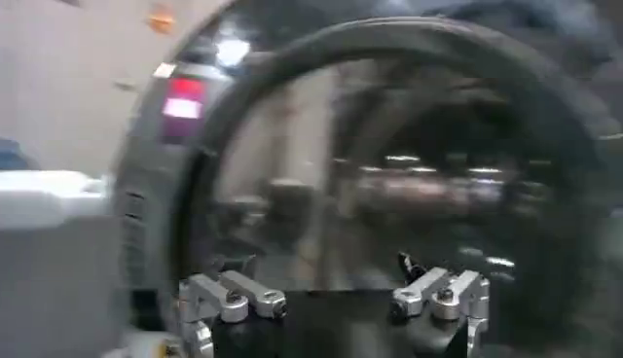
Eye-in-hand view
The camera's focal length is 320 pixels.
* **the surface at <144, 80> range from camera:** 308 cm.
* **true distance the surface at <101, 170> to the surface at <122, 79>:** 89 cm.
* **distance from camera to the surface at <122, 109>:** 302 cm.
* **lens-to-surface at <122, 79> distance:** 299 cm.
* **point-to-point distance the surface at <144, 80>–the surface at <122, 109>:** 36 cm.
